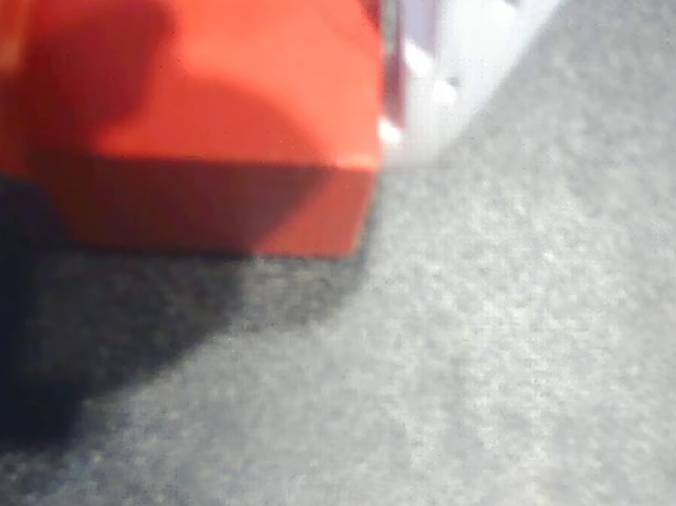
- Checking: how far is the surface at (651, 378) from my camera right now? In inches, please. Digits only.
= 5
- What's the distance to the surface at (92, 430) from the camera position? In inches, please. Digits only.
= 5
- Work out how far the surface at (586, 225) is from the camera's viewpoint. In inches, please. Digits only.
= 5
